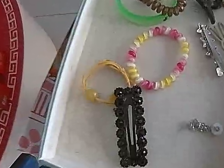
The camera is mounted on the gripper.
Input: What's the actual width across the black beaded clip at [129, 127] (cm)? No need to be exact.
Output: 3 centimetres
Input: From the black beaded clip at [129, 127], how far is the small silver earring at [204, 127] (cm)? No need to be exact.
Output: 8 centimetres
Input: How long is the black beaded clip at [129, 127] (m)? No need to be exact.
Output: 0.08 metres
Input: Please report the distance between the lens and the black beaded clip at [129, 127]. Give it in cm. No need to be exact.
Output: 23 centimetres
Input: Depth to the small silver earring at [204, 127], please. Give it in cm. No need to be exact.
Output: 23 centimetres
